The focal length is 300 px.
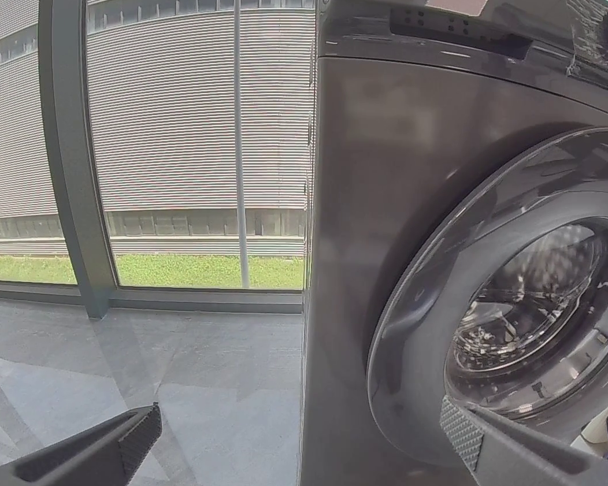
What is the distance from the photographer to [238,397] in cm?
72.3

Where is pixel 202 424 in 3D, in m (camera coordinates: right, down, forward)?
(-0.246, 0.442, 0.636)

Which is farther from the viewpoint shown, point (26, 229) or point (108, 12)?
point (26, 229)

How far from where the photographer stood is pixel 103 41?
0.781m

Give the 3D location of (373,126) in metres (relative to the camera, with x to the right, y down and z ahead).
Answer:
(0.053, -0.088, 0.218)

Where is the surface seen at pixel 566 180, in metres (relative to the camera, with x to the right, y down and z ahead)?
(0.219, -0.055, 0.202)

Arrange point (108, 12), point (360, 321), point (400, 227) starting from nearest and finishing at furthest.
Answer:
1. point (400, 227)
2. point (360, 321)
3. point (108, 12)

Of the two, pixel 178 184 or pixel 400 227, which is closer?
pixel 400 227

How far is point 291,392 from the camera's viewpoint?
0.748m

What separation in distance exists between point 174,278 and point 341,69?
1.108m

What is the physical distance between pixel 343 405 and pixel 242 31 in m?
0.993

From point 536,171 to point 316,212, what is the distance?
0.586 ft

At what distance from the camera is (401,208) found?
9.53 inches

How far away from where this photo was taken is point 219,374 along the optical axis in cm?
79.8

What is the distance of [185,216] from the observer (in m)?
1.033

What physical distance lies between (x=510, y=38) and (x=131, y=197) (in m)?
1.133

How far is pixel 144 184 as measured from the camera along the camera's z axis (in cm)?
98.0

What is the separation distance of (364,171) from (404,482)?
0.527 m

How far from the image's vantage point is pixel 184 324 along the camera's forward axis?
1001 millimetres

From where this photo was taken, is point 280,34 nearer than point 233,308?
Yes

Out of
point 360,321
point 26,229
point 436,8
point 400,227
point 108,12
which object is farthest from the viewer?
point 26,229

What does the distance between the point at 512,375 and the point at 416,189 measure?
388 mm

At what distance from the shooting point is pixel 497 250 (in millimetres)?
230
